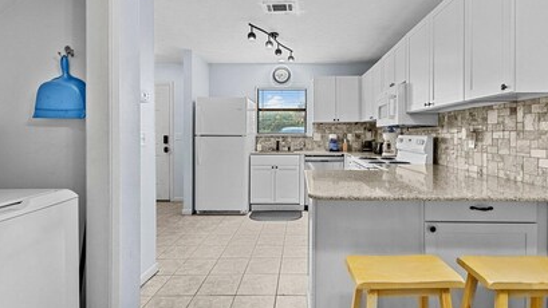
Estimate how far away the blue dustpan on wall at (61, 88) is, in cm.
181.2
